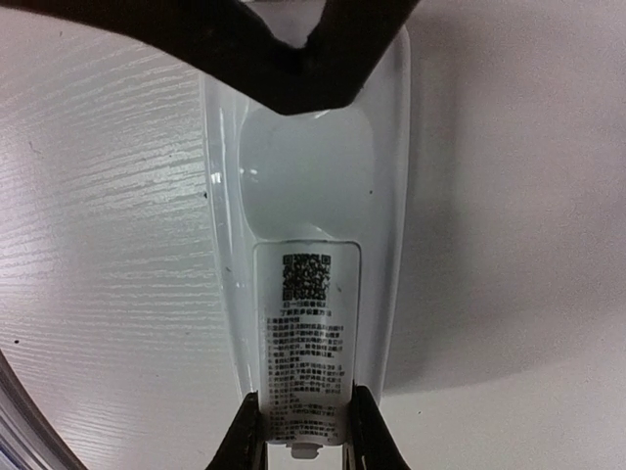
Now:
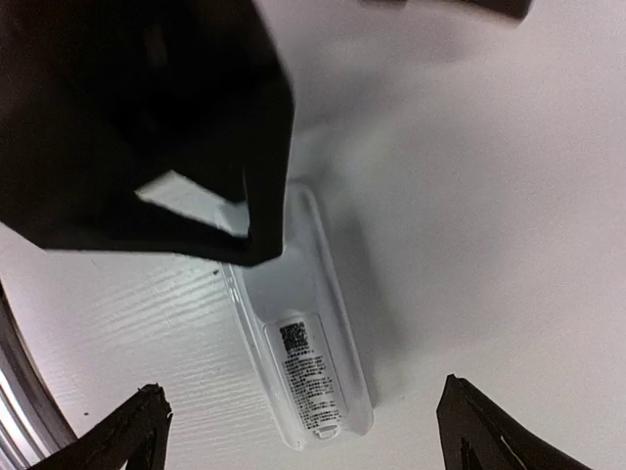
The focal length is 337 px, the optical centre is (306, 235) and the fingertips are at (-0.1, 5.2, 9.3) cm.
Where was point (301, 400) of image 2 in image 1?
[280, 393]
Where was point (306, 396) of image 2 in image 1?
[291, 387]
